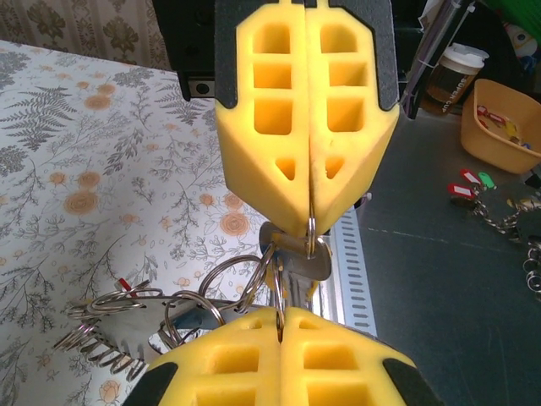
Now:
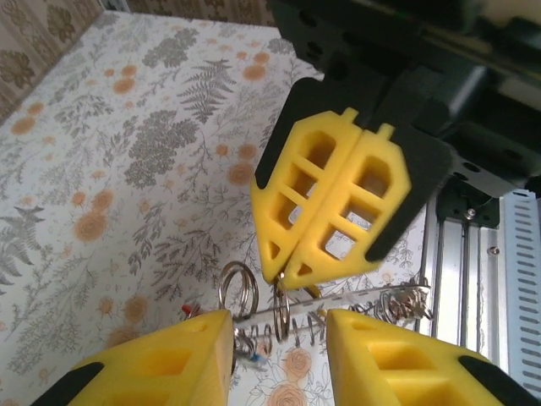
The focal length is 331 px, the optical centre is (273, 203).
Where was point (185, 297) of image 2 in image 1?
[1, 350]
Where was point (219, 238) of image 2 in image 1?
[52, 274]
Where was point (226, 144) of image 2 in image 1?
[64, 172]
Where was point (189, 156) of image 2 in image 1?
[13, 185]
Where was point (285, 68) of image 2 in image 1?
[132, 99]
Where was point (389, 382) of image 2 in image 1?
on the gripper
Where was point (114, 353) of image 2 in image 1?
on the gripper
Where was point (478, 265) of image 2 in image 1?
hidden
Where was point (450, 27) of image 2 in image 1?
moved
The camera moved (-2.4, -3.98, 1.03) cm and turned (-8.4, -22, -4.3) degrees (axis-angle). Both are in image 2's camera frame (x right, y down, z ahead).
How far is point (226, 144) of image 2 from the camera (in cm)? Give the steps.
Same point in image 1: (64, 172)
Lens distortion: small
With the camera's turn undone = (64, 172) rotated by (8.4, 22, 4.3) degrees = (214, 120)
Parallax in y = 120 - 144 = -24 px
Pixels from centre = 120 - 203 = -83 px
Depth = (focal length * move down - pixels from centre * move ahead) / parallax = (331 * (-3.98) - (-83) * 1.03) / (-24) = (-1317.38 - (-85.49)) / (-24) = -1231.89 / (-24) = 51.3 cm
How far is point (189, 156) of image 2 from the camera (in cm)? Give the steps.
Same point in image 1: (13, 185)
Lens distortion: small
With the camera's turn undone = (13, 185) rotated by (8.4, 22, 4.3) degrees = (177, 131)
Parallax in y = 131 - 156 = -25 px
Pixels from centre = 131 - 203 = -72 px
Depth = (focal length * move down - pixels from centre * move ahead) / parallax = (331 * (-3.98) - (-72) * 1.03) / (-25) = (-1317.38 - (-74.16)) / (-25) = -1243.22 / (-25) = 49.7 cm
